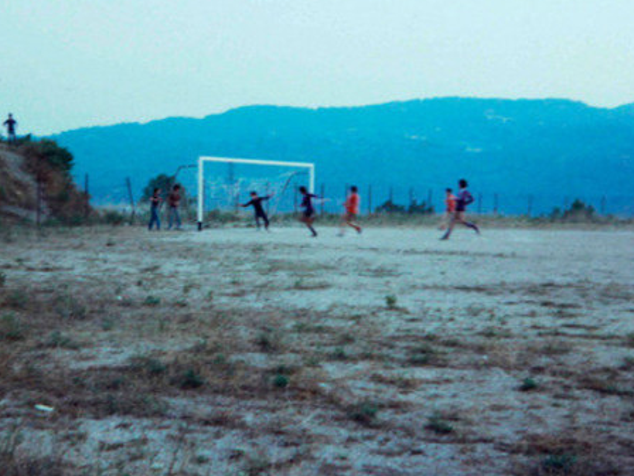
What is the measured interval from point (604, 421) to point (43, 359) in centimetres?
457

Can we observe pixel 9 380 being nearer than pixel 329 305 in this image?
Yes

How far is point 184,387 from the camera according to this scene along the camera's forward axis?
6.09m

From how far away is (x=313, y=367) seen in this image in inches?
265

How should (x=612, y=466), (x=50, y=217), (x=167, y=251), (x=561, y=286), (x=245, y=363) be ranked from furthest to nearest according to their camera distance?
(x=50, y=217)
(x=167, y=251)
(x=561, y=286)
(x=245, y=363)
(x=612, y=466)

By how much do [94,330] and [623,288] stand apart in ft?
27.3

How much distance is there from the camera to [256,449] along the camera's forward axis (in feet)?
15.3

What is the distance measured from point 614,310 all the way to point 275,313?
4.30 m

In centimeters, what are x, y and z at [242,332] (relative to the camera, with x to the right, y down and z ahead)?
(-78, 99, 831)

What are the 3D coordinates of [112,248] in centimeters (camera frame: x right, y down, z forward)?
(-527, 28, 2023)

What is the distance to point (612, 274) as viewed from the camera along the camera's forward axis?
1497cm

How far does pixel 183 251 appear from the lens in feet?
65.1

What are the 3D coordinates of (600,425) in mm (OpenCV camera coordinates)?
(1851, 1225, 5270)

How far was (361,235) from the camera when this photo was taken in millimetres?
28309

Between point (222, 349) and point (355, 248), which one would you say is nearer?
point (222, 349)

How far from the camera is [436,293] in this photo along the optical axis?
460 inches

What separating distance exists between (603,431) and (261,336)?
3.60 meters

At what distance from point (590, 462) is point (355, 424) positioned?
58.1 inches

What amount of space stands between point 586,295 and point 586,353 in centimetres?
447

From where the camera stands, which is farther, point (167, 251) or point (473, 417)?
point (167, 251)

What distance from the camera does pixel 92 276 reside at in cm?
1332

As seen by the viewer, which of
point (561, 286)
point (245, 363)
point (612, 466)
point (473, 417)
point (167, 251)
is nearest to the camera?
point (612, 466)

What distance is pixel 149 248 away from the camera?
67.9ft
